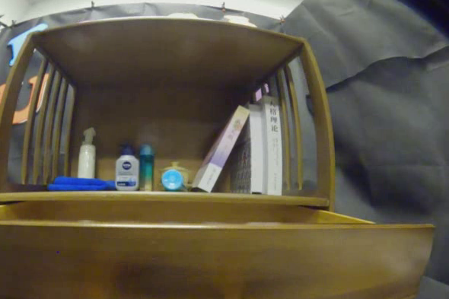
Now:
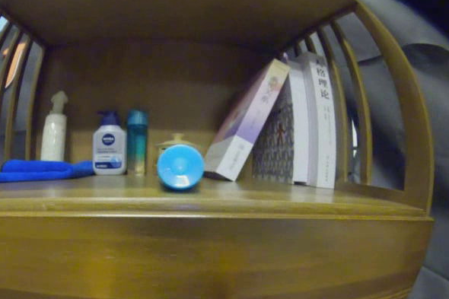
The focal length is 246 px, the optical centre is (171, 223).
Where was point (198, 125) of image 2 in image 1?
[189, 155]
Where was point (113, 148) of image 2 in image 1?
[130, 172]
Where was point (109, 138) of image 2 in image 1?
[127, 165]
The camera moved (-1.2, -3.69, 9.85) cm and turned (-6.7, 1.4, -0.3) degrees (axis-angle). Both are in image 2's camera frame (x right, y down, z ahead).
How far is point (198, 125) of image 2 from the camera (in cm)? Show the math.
Same point in image 1: (189, 155)
Lens distortion: too large to triangulate
Estimated depth: about 51.2 cm
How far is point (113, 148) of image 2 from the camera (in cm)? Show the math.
Same point in image 1: (130, 172)
Lens distortion: too large to triangulate
Estimated depth: about 46.2 cm
